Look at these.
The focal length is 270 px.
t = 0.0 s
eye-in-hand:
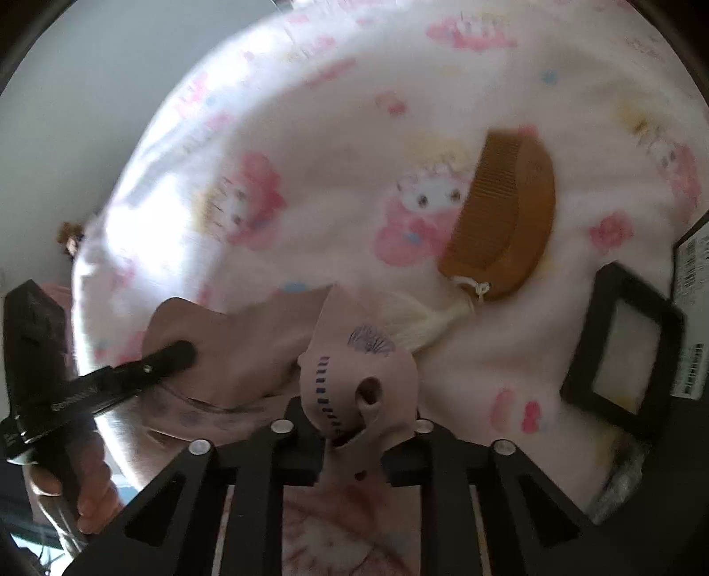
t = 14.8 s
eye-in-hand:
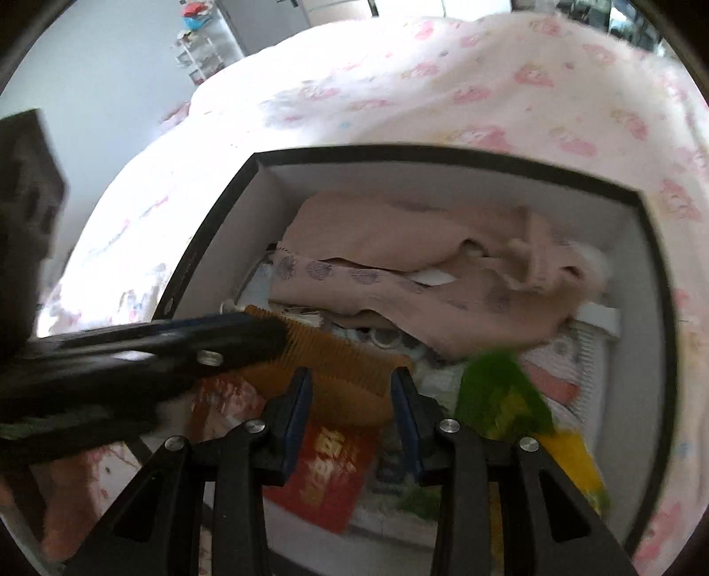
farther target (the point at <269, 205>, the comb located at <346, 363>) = point at <269, 205>
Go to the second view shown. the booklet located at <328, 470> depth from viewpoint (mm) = 133
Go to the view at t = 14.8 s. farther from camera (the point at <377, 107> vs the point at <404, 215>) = point at <377, 107>
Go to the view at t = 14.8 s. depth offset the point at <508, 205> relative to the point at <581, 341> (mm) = 29
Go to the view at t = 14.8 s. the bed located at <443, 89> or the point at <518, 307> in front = point at <518, 307>
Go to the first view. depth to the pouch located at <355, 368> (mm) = 81
